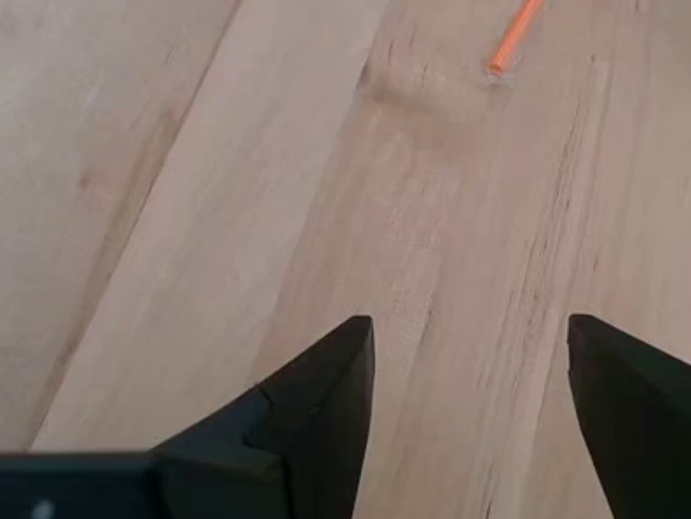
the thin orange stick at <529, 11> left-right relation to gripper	right
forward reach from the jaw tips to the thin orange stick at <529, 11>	15.2 centimetres
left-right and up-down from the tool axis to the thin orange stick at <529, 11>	3.2 centimetres right; 6.7 centimetres up
